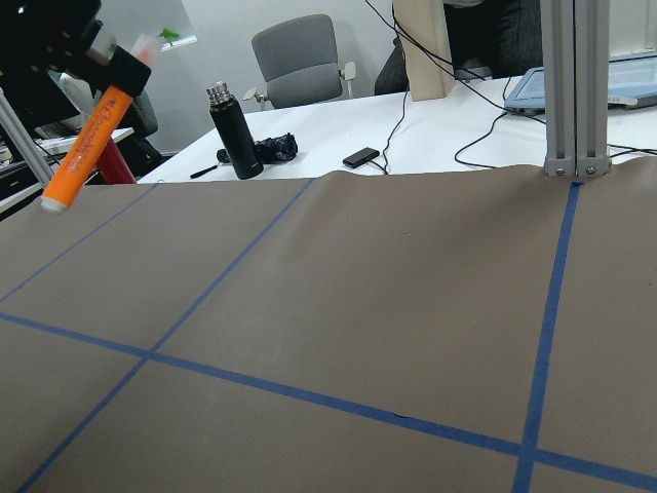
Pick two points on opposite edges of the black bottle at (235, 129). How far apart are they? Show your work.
Actual size: about 6.5 cm
Edges: (221, 136), (246, 125)
Size in the image = sqrt((246 - 221)^2 + (136 - 125)^2) = 27 px
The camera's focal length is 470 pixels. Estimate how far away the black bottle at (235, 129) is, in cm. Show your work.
Depth = focal length * actual size / size in the image = 470 * 6.5 / 27 = 113.1 cm
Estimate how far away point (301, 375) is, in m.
0.446
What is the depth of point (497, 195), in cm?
59.2
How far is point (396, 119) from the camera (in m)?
1.216
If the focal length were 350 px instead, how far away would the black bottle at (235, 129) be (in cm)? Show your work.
Depth = focal length * actual size / size in the image = 350 * 6.5 / 27 = 84.3 cm
